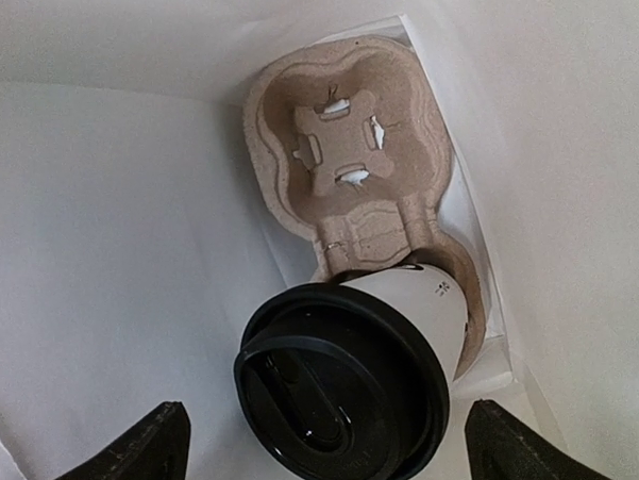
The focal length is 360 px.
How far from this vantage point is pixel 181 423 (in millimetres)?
93

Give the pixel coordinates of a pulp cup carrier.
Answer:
(349,163)

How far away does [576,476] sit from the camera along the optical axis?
4.9 cm

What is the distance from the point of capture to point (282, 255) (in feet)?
0.834

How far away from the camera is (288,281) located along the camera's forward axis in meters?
0.258

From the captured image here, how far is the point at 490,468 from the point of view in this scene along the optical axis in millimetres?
78

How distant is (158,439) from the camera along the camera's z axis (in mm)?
77

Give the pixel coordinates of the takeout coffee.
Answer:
(343, 387)
